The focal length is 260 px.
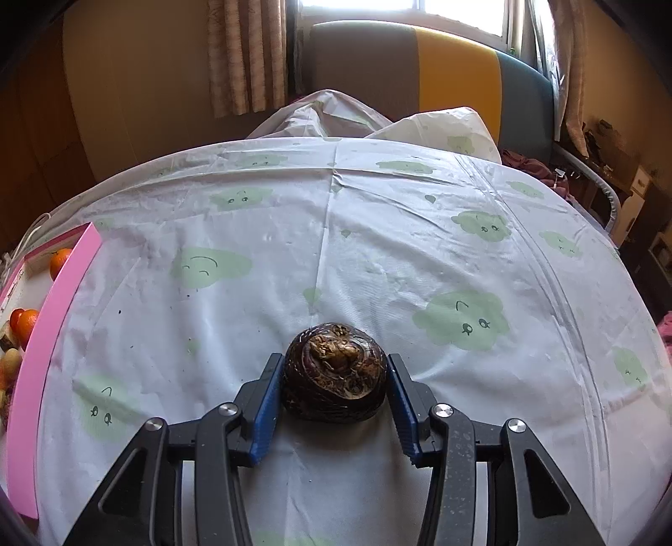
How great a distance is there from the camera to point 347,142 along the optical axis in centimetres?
33.1

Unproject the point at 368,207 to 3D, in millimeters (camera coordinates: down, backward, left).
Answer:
(-74, -215, -30)

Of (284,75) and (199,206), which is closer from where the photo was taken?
(199,206)

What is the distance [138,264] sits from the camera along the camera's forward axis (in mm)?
176

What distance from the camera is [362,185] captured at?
24.1cm

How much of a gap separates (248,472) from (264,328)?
7.7 centimetres

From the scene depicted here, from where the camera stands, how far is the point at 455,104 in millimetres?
704

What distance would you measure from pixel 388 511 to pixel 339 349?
7.6 centimetres

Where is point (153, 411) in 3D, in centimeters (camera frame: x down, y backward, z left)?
(6.3, -10.1, 9.5)

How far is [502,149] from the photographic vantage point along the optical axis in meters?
0.811

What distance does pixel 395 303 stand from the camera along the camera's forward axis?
0.150m

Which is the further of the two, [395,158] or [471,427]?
[395,158]

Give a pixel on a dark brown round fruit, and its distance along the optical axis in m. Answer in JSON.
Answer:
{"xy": [335, 372], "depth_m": 0.099}

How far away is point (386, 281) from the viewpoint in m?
0.161

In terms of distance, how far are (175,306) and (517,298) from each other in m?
0.235

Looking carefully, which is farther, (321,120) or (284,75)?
(284,75)

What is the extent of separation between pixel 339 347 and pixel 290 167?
0.794 ft

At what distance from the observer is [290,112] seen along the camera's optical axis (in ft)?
1.801
